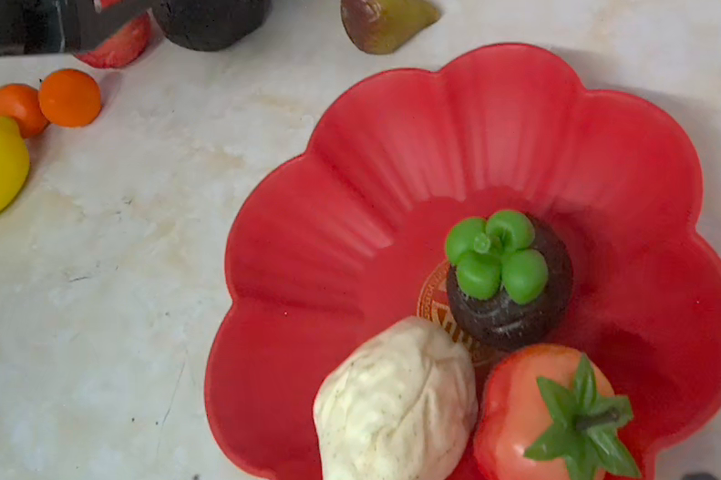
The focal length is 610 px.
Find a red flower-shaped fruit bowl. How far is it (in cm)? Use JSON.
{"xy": [476, 137], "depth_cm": 36.0}
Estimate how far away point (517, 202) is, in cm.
35.3
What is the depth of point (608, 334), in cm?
30.0
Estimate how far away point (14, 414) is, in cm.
39.1
